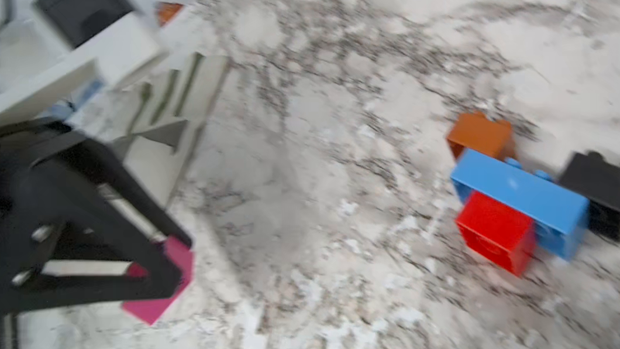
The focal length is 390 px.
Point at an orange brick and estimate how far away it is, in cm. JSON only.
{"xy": [480, 135], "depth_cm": 21.6}
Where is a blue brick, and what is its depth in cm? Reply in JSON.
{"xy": [521, 199], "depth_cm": 18.6}
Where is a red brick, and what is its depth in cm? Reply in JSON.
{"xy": [498, 232], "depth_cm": 18.4}
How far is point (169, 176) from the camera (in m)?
0.364
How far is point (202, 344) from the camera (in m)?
0.261
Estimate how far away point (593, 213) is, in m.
0.185
